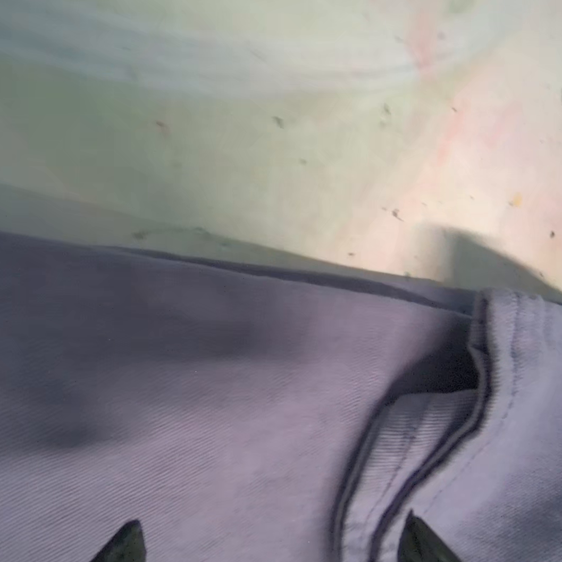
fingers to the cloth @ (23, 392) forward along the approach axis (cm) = 2.8
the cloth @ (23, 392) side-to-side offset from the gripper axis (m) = 0.080 to the left
